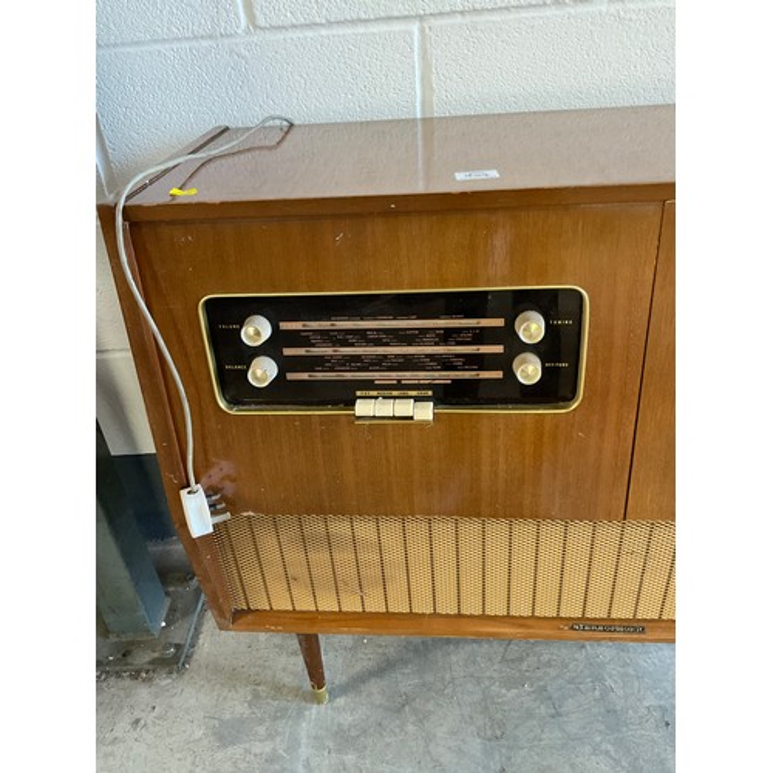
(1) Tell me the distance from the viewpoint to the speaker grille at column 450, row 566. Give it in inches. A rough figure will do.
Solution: ~49 inches
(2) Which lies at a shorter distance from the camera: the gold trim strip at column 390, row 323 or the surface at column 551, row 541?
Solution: The gold trim strip at column 390, row 323
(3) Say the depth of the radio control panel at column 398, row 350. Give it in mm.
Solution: ~1052 millimetres
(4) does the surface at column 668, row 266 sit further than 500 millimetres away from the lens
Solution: Yes
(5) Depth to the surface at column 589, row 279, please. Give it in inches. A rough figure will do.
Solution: ~39 inches
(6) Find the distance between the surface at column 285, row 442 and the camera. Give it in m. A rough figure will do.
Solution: ~1.11 metres
